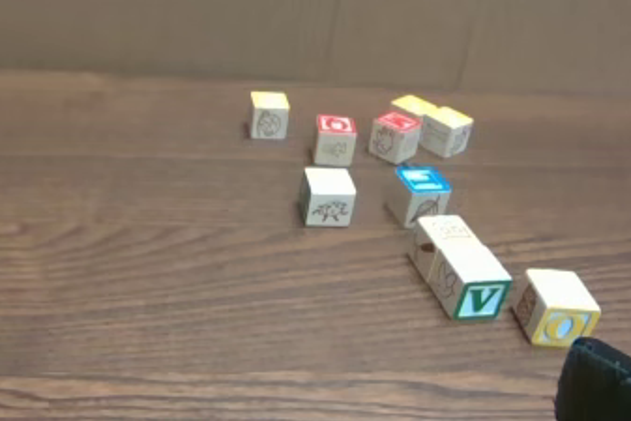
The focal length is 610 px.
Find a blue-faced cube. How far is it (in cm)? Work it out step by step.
Location: (418, 189)
Edges: (386, 196), (448, 196)
Size in the image = 448 - 386 = 62 px
Real size ≈ 4.1 cm
Distance from the camera = focal length · real size / size in the image = 610 · 4.1 / 62 = 40.3 cm
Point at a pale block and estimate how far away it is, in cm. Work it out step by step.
Location: (555, 307)
Edges: (557, 270), (557, 347)
Size in the image = 347 - 270 = 77 px
Real size ≈ 4.1 cm
Distance from the camera = focal length · real size / size in the image = 610 · 4.1 / 77 = 32.5 cm
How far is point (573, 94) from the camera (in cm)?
64.7
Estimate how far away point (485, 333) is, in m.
0.332
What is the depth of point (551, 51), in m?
0.634
